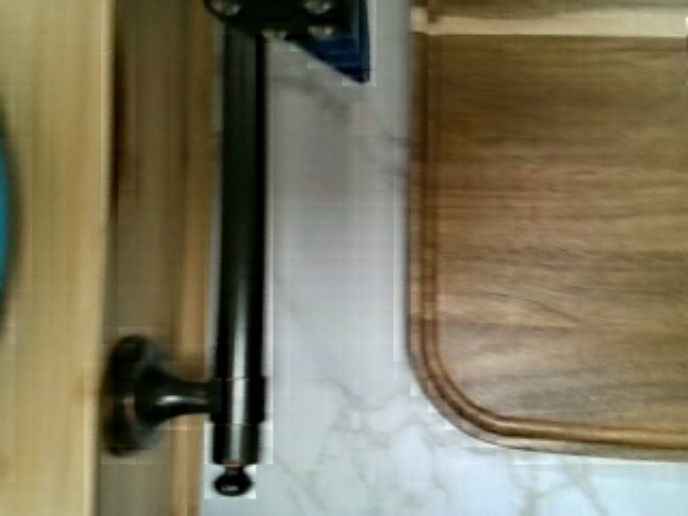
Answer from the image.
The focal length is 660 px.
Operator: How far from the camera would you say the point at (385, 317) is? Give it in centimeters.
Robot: 36.7 cm.
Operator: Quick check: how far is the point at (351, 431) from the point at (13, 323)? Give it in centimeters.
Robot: 18.1 cm.
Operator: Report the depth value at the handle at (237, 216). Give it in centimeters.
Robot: 29.0 cm.
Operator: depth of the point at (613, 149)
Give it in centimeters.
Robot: 34.7 cm.
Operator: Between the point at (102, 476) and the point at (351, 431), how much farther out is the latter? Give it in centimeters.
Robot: 10.8 cm.
